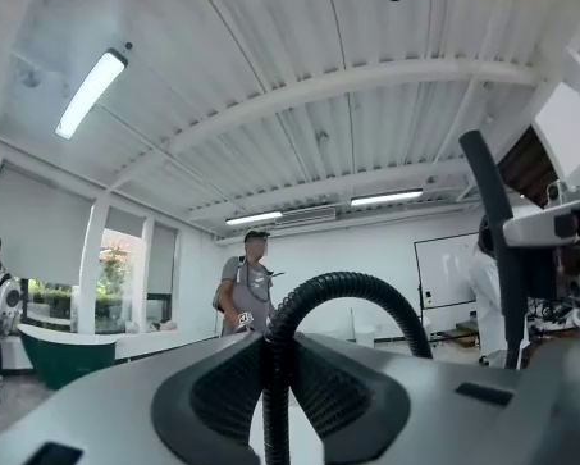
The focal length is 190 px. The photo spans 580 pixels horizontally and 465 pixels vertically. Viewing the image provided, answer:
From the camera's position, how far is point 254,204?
11.228 feet

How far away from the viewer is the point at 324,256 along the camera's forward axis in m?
4.322

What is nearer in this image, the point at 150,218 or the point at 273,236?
the point at 150,218

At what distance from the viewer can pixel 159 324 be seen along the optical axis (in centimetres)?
313.4

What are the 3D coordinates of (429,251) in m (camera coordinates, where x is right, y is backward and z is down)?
(1.928, -2.368, 0.247)

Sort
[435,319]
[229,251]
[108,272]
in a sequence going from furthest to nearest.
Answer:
[229,251] > [435,319] > [108,272]

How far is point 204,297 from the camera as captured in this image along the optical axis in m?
4.253

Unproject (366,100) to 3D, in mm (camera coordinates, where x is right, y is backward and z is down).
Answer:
(787, -1691, -1329)

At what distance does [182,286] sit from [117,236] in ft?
5.682

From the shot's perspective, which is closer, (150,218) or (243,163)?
(243,163)

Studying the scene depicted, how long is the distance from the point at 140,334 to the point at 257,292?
288.6cm

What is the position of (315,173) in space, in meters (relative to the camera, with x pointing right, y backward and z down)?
(0.401, -2.935, -0.915)

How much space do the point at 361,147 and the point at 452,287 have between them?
222.7 centimetres

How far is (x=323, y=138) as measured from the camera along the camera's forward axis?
2170 millimetres

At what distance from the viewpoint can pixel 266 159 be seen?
2540 mm

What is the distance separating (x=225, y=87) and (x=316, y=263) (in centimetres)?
369.0

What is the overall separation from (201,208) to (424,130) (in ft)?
13.127

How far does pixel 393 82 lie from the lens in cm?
125.2

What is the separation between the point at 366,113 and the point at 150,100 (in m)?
2.194

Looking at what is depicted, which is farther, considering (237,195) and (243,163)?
(237,195)

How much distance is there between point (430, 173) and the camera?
257.1 centimetres

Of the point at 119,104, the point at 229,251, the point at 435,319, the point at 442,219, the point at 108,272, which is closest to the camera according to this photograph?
the point at 119,104

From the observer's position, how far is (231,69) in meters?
1.307
